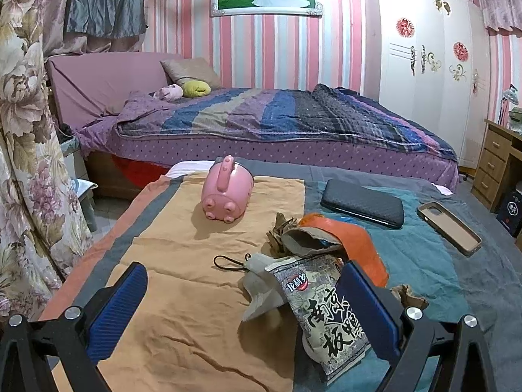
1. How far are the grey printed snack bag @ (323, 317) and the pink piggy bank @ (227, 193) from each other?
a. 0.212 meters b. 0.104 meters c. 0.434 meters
a.
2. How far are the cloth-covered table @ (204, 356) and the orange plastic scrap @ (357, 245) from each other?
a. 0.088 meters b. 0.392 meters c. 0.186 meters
c.
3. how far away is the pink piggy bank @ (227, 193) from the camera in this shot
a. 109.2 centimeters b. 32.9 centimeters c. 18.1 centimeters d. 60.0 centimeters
b.
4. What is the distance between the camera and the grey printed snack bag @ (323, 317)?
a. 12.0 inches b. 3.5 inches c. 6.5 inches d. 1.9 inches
c.
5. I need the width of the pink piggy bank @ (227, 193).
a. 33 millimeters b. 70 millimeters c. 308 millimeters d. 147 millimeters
b.
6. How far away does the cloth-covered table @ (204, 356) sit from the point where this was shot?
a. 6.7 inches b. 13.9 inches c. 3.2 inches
a.
